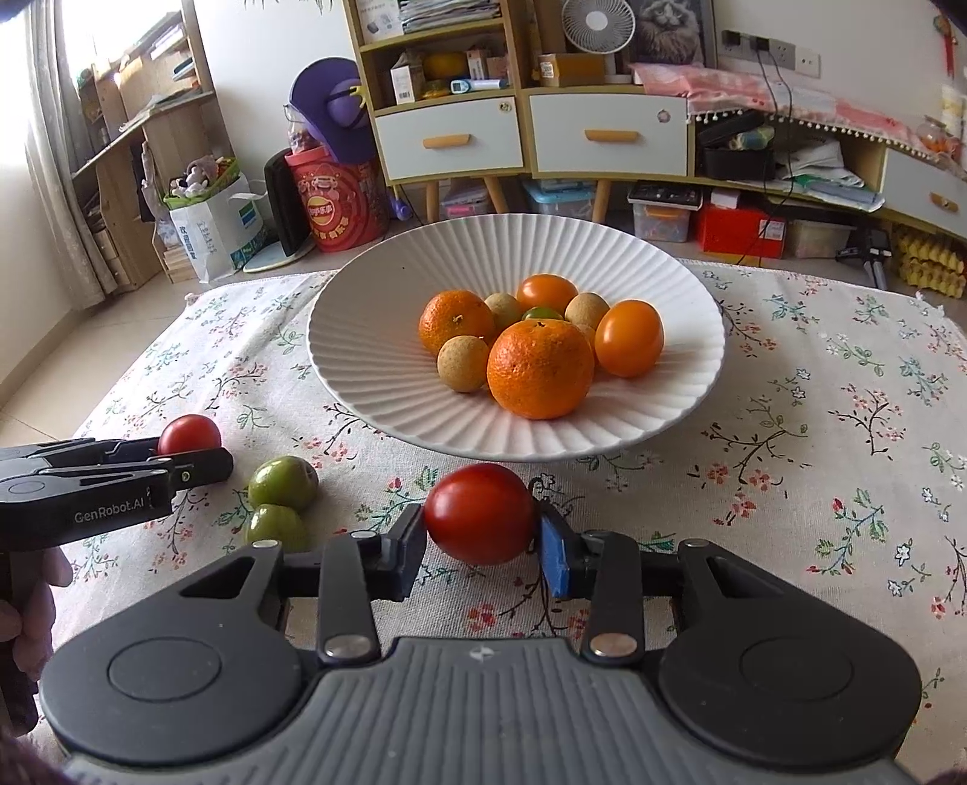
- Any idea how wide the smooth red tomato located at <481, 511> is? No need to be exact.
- ~32 millimeters
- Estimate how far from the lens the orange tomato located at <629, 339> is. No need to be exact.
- ~181 millimeters
